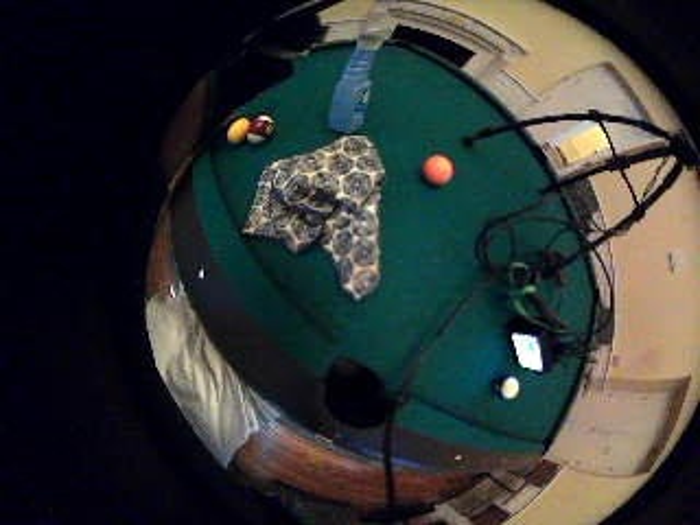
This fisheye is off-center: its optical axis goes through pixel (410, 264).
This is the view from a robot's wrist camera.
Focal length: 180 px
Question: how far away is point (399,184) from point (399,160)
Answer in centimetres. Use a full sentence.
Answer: The actual distance between point (399,160) and point (399,184) is close to 6.0 centimetres.

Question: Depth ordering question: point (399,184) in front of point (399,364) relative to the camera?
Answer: No

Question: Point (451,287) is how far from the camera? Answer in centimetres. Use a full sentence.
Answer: The photo places point (451,287) at a depth of 30.9 centimetres.

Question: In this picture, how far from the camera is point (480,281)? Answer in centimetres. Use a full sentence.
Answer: The distance from the camera to point (480,281) is 33.4 centimetres.

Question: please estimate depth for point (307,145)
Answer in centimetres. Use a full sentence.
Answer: The estimated depth of point (307,145) from the camera is 25.5 centimetres.

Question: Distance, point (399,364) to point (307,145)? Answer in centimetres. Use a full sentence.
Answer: Between point (399,364) and point (307,145), the distance is 42.5 centimetres.

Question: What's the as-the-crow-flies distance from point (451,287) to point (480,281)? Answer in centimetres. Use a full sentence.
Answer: The vector from point (451,287) to point (480,281) has a length of 6.9 centimetres.

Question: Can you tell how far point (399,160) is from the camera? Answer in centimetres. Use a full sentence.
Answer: From where the picture was taken, point (399,160) is about 31.6 centimetres away.

